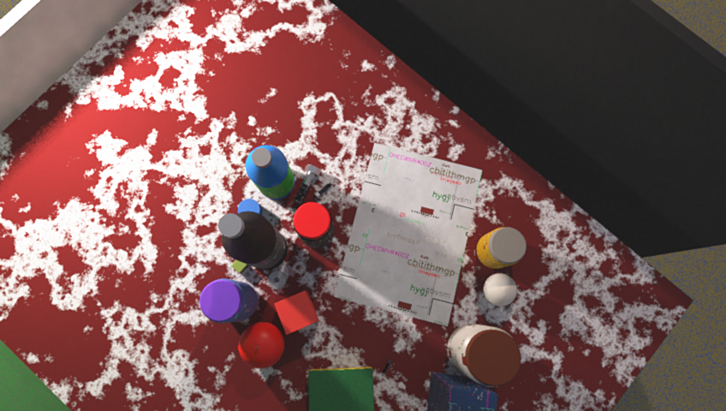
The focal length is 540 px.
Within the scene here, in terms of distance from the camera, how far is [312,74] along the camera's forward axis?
103.9cm

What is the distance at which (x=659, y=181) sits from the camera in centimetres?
104.2

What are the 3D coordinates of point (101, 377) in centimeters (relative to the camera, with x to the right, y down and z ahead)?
(-45.4, 29.8, 92.9)

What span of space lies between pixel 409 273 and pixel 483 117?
568mm

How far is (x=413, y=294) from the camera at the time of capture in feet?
3.168

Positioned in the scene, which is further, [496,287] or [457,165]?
[457,165]

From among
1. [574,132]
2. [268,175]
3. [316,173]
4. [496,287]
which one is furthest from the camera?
[574,132]

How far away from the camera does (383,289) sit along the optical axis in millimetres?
966

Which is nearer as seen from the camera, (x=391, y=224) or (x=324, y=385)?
(x=324, y=385)

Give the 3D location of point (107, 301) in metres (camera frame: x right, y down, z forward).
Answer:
(-0.454, 0.171, 0.952)

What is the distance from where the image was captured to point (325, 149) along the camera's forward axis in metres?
1.012

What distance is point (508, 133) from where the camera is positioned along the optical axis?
4.375 feet

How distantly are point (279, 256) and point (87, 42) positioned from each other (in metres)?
0.564

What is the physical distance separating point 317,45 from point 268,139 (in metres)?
0.211

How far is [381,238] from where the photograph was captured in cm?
98.3

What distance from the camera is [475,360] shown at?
0.799 metres

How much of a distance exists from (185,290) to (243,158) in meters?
0.262
